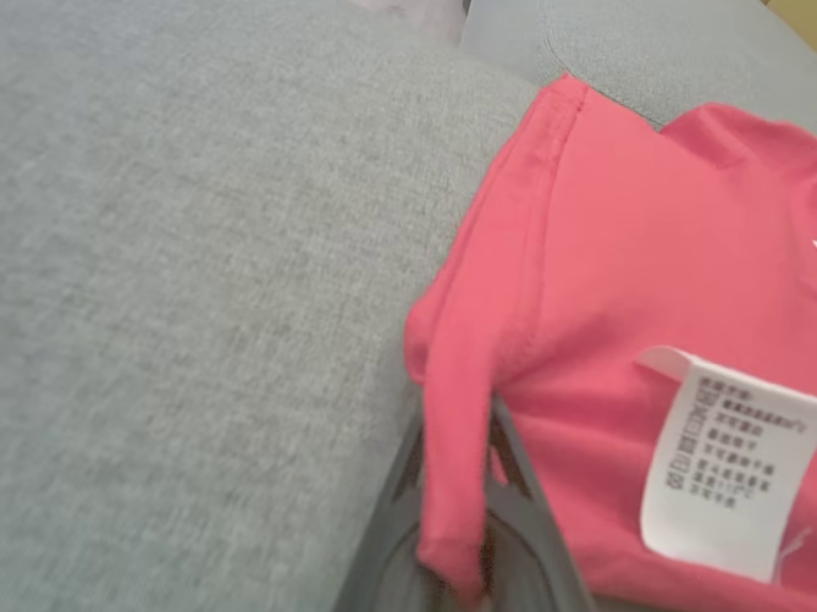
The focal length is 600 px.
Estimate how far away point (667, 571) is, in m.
0.101
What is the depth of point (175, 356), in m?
0.102
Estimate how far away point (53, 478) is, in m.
0.083
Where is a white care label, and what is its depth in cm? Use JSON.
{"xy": [743, 430], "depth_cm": 10.4}
